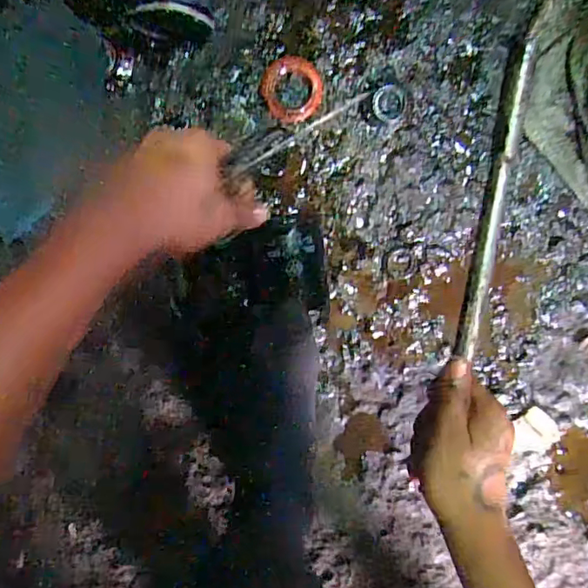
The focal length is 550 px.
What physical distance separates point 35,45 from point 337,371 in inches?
15.93

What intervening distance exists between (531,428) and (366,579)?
0.235m

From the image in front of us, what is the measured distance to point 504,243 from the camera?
527mm

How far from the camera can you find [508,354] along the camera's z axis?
542 millimetres

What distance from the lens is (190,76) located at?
489mm

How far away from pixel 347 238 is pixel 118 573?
0.411m

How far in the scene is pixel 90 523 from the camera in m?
0.562

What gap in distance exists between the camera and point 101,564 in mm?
559

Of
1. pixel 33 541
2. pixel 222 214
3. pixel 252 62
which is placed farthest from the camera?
pixel 33 541

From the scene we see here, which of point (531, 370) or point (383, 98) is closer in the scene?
point (383, 98)

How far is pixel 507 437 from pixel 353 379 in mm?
184

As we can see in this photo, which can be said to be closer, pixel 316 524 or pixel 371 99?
pixel 371 99

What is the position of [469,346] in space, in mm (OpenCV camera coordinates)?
(127, 38, 396)

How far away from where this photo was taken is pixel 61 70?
1.586ft

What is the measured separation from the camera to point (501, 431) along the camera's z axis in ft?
1.268

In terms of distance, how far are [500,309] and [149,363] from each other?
0.349 meters

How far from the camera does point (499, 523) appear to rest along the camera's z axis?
36.1cm

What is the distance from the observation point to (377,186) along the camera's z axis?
51.0 cm

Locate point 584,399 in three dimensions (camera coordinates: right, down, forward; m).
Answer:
(0.290, 0.106, 0.547)

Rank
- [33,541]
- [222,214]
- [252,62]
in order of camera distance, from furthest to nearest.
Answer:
[33,541], [252,62], [222,214]

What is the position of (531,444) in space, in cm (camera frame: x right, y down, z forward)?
(23.7, 14.9, 54.5)

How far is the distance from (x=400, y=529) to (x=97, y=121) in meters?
0.503
